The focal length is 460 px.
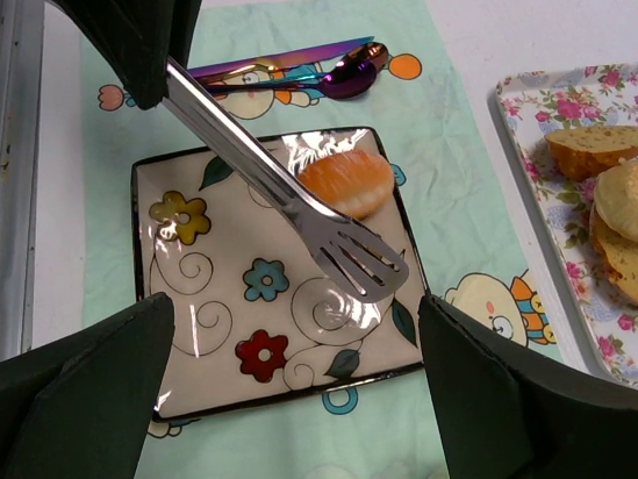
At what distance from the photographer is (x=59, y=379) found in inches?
3.06

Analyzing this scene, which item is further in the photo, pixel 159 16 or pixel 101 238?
pixel 101 238

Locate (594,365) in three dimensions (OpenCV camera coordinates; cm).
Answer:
(21.2, 9.7, 34.6)

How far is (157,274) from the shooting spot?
344 mm

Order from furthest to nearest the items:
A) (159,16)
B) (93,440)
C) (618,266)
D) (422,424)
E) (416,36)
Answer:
(416,36) > (618,266) > (422,424) > (159,16) > (93,440)

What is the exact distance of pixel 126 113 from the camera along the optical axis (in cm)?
42.0

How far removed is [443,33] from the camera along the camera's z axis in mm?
485

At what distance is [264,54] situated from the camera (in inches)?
18.03

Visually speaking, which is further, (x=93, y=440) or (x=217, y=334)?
(x=217, y=334)

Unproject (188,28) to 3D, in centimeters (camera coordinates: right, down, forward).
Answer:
(-7.2, -11.6, 25.2)

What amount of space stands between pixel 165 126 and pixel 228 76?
80 millimetres

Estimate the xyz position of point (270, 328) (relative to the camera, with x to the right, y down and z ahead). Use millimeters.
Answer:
(-36, 66, 335)

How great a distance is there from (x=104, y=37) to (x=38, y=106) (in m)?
0.24

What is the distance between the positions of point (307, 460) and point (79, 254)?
0.24m

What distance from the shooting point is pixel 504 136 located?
17.00 inches

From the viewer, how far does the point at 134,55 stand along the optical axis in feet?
0.79

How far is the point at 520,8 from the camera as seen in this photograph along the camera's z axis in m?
0.51

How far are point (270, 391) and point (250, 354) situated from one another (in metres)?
0.03

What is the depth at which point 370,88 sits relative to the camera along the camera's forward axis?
17.52 inches

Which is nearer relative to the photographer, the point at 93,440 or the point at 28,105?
the point at 93,440

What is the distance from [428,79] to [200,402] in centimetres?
36.1

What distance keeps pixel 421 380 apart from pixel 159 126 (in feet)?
1.03

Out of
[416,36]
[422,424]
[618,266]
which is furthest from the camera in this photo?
[416,36]
